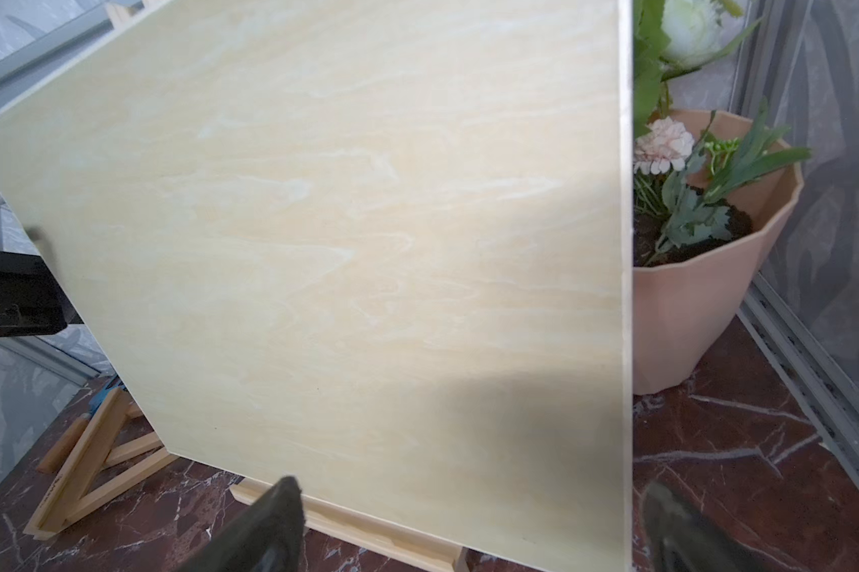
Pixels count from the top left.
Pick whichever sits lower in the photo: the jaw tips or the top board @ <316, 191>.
the jaw tips
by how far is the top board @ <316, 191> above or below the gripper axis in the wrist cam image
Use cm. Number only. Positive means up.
6.0
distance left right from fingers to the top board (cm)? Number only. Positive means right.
-6.9
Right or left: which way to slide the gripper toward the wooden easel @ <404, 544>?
left
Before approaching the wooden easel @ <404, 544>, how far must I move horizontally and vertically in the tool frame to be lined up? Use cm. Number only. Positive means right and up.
(-4.5, -15.4)
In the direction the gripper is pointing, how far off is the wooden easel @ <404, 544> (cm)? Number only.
7.4
